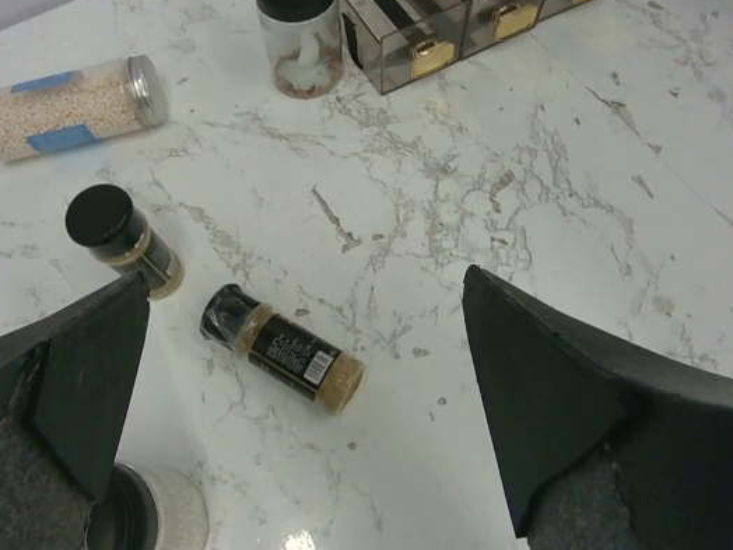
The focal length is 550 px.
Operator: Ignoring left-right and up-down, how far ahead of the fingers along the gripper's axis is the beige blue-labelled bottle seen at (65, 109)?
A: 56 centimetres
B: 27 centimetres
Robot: B: 27 centimetres
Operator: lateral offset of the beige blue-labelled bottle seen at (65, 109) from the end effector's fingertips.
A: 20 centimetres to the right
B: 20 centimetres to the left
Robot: B: 20 centimetres to the left
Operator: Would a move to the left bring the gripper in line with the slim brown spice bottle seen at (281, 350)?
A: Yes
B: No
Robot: A: Yes
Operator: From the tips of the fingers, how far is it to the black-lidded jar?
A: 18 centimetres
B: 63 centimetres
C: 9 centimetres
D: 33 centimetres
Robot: A: 18 centimetres
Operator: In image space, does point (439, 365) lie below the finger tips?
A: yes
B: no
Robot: A: yes
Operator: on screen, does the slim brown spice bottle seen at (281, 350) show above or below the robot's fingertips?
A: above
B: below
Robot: B: below
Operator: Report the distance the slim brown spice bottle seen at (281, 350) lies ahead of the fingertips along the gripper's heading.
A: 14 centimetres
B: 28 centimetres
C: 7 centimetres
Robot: C: 7 centimetres
